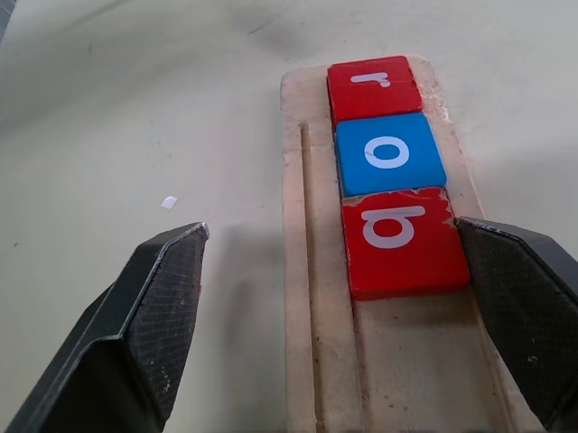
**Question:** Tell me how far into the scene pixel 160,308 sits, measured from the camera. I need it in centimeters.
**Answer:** Approx. 6.8 centimeters

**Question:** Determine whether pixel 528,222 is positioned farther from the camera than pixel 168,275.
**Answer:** Yes

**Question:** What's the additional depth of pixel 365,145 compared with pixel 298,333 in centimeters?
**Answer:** Approx. 2.1 centimeters

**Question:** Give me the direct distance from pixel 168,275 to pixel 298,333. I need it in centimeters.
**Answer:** Approx. 4.2 centimeters

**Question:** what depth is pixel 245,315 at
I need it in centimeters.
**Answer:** Approx. 10.5 centimeters

